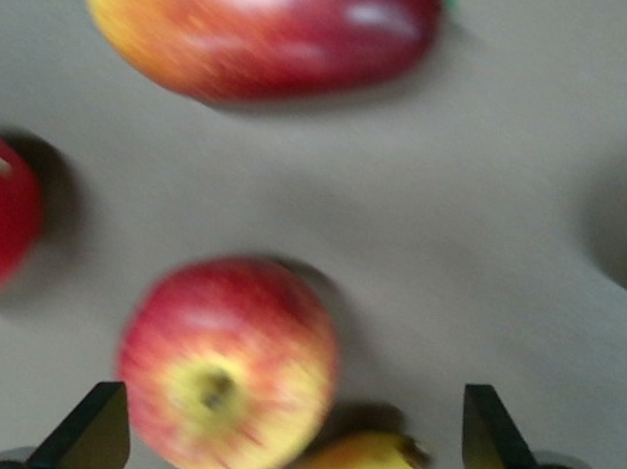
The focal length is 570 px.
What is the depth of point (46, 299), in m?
0.247
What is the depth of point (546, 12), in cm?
21.0
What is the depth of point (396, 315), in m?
0.230
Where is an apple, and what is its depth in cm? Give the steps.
Location: (227, 355)
Edges: (166, 460), (292, 272)
Apparent size = √((292 - 166)² + (460 - 272)²) = 226 px
Real size ≈ 7.1 cm
Depth = focal length · real size / apparent size = 570 · 7.1 / 226 = 17.9 cm
